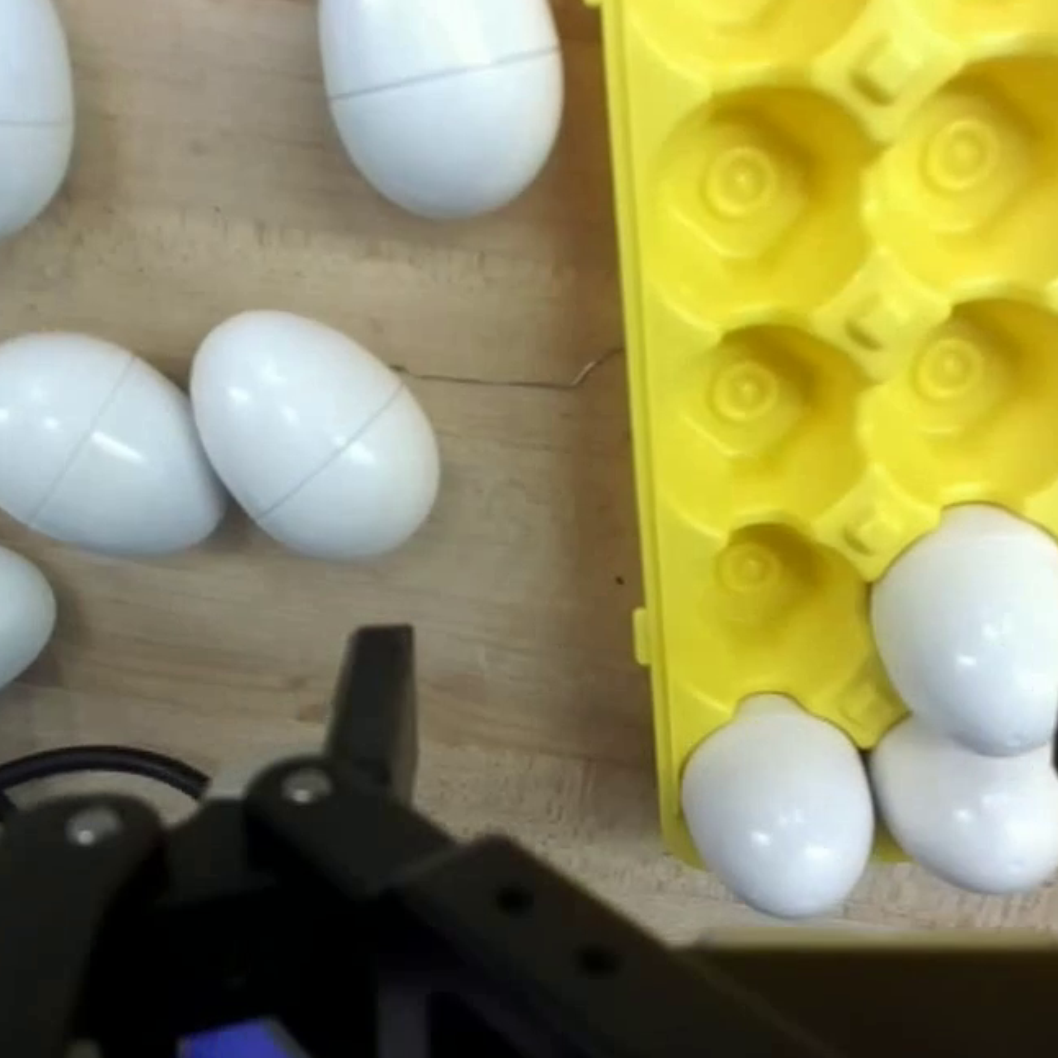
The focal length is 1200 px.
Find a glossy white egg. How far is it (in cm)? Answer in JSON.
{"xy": [978, 598], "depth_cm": 25.3}
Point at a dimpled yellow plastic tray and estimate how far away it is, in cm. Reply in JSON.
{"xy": [1014, 233], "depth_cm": 25.0}
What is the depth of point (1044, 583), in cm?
25.4
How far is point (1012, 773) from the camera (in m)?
0.275
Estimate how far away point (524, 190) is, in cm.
26.4
